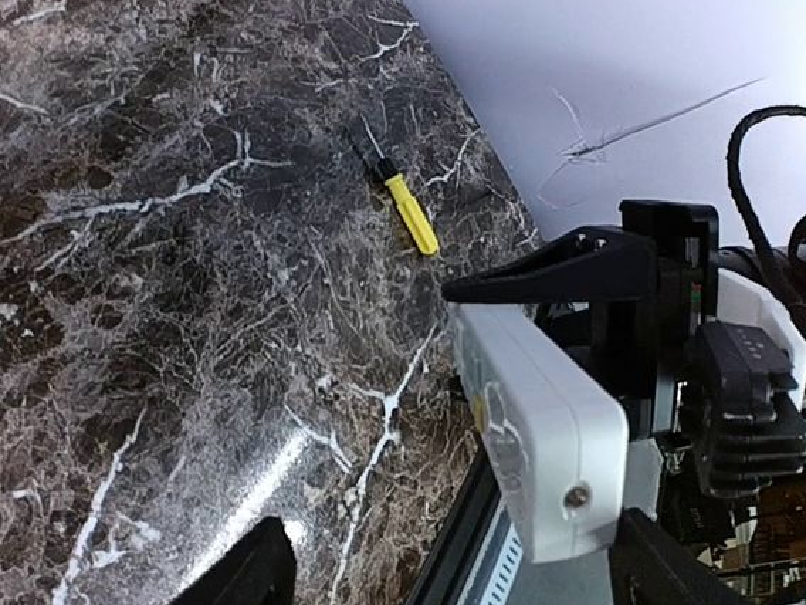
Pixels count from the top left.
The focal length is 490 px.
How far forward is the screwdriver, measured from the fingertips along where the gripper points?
37.8 centimetres.

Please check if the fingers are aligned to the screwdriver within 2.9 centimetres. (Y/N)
N.

